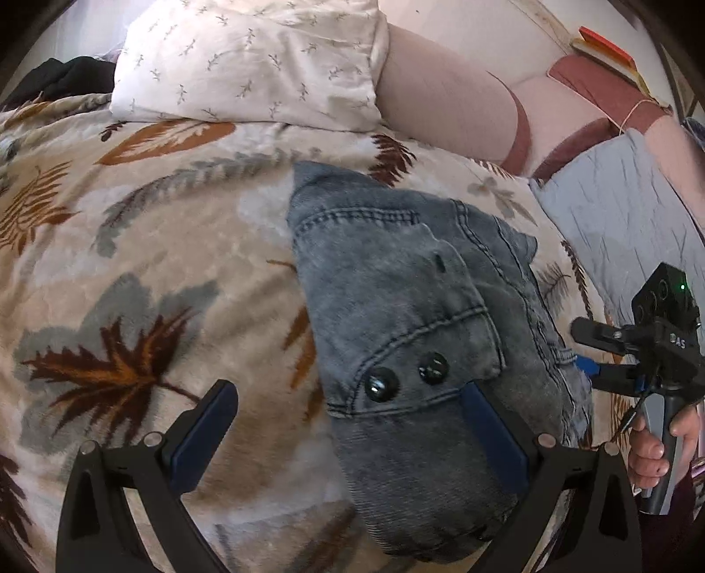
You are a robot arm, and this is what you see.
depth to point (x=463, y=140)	42.4 centimeters
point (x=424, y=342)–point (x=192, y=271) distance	13.6 centimeters
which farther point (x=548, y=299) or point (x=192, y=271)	Point (x=548, y=299)
